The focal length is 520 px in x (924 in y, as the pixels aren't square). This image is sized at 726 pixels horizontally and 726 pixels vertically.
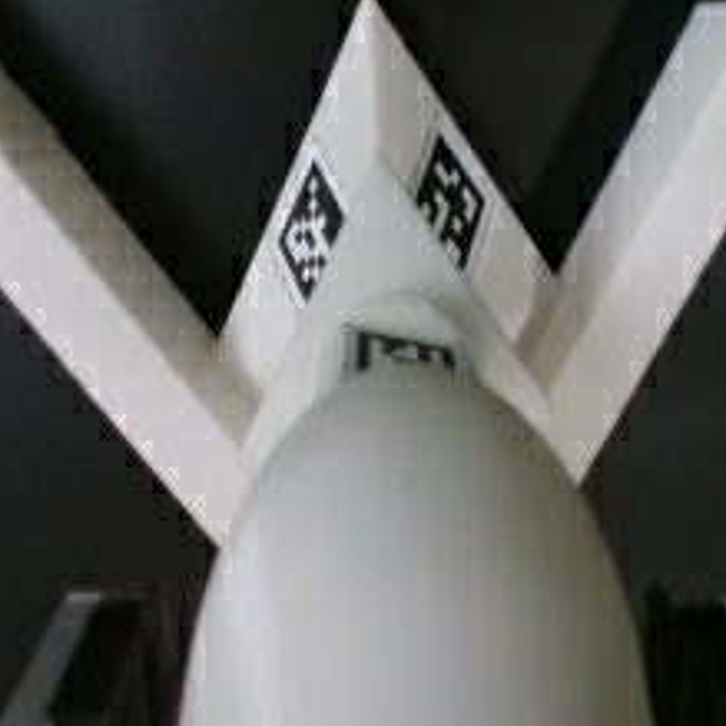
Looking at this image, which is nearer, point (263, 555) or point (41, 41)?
point (263, 555)

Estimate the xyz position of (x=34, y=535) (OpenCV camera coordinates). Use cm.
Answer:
(-12.7, 3.8, 20.6)

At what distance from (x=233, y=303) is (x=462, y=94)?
0.089m

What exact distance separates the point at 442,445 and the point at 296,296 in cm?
11.6

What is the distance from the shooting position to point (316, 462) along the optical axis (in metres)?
0.062

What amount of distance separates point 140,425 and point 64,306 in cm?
2.9

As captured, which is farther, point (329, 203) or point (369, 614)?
point (329, 203)

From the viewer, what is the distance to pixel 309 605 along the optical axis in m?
0.054

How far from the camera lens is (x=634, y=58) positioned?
175 millimetres

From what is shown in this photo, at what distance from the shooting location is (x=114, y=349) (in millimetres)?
160

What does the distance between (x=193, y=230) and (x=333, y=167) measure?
0.176 ft

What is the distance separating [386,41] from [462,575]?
0.131m

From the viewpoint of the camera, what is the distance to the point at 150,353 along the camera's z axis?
0.527ft

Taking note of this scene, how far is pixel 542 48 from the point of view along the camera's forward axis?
17.4cm

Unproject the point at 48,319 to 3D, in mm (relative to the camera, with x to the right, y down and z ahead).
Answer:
(-94, -7, 159)

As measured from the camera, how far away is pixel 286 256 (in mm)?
174

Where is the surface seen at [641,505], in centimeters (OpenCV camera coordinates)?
(11.0, 3.2, 20.6)

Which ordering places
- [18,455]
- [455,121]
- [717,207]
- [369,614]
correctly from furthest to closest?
[18,455] → [455,121] → [717,207] → [369,614]

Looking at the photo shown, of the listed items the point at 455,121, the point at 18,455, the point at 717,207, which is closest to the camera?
the point at 717,207

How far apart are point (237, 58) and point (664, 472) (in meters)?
0.181

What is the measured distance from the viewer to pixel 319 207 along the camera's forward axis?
0.168 metres

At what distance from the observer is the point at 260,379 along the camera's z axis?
18.1 cm

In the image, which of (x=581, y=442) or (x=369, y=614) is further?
(x=581, y=442)
